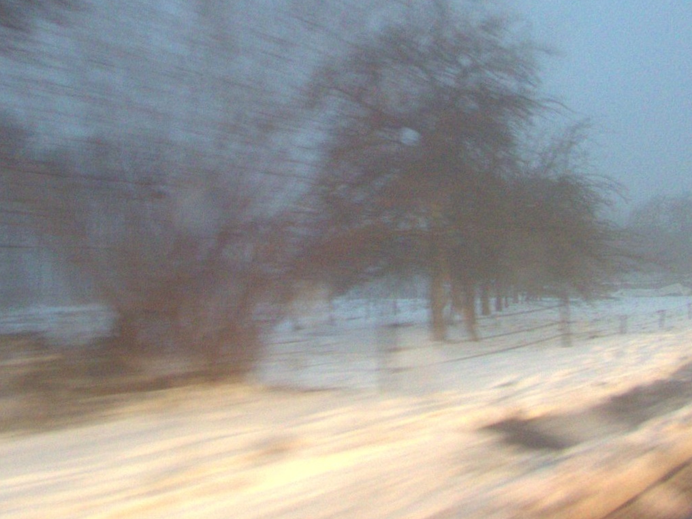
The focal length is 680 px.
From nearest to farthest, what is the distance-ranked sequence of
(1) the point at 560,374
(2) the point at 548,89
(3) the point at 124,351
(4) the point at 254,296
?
(3) the point at 124,351
(4) the point at 254,296
(1) the point at 560,374
(2) the point at 548,89

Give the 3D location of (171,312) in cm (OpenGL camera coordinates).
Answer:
(-163, -48, -611)

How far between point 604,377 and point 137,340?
5489mm

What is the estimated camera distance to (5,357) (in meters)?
6.04

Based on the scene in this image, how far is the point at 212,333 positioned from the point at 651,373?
5.79 metres

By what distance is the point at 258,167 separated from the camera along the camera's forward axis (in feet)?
19.6

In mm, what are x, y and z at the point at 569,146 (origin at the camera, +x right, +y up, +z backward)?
(6853, 3411, -22778)

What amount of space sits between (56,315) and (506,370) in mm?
5484

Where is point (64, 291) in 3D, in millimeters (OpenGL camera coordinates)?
(-1919, -217, -4370)

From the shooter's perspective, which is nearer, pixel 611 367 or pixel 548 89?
pixel 611 367

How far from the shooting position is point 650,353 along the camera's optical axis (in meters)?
10.4

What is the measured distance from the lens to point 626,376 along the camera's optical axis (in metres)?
8.77

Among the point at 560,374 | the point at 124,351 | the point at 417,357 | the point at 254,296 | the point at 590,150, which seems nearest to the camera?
the point at 124,351

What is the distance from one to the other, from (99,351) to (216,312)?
3.80ft

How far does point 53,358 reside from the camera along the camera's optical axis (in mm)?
6232

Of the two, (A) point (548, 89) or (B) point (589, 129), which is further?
(B) point (589, 129)

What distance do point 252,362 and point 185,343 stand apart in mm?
6835

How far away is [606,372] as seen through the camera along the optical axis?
29.2ft

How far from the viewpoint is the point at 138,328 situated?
20.1ft

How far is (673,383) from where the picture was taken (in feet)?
29.0

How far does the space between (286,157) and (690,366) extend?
630 centimetres

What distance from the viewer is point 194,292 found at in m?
6.21
